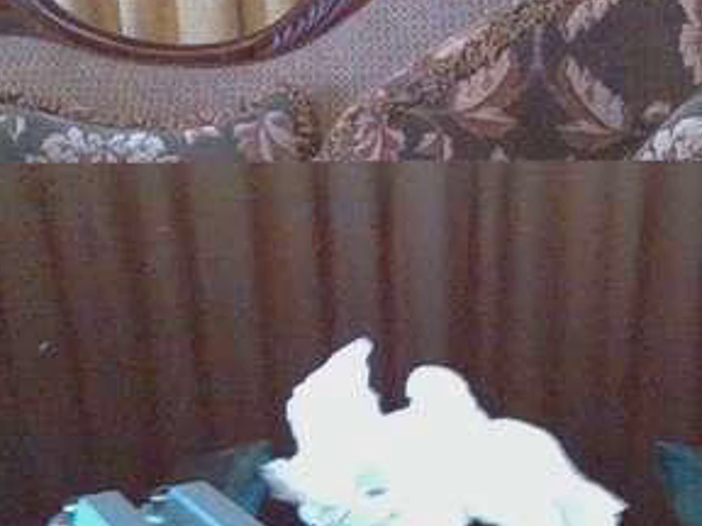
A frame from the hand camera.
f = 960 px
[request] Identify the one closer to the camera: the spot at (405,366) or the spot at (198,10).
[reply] the spot at (405,366)
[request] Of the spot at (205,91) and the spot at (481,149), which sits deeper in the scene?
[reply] the spot at (205,91)
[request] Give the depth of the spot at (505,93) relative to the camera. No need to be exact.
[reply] 5 feet
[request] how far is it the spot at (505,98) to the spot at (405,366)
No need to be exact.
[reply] 4 feet
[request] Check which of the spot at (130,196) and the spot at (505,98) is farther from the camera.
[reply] the spot at (505,98)
